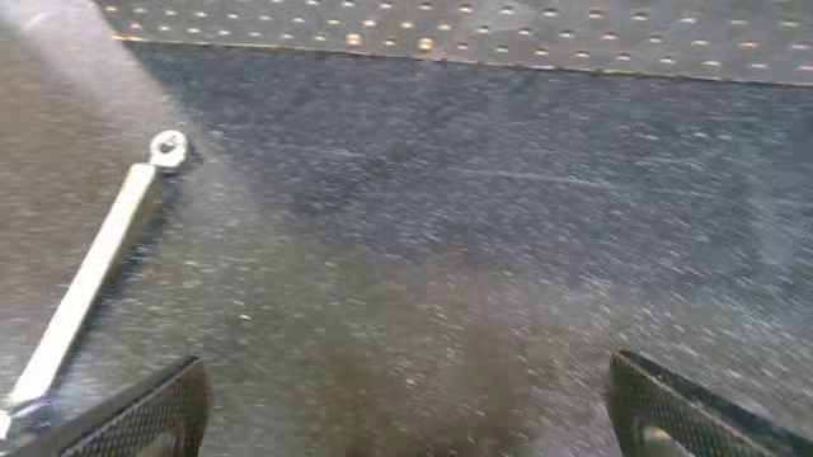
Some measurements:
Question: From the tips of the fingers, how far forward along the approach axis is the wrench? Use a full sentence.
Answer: The along-axis distance from the fingertips to the wrench works out to 12.1 cm.

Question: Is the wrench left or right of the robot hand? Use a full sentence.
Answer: In this image, the wrench sits on the gripper's left.

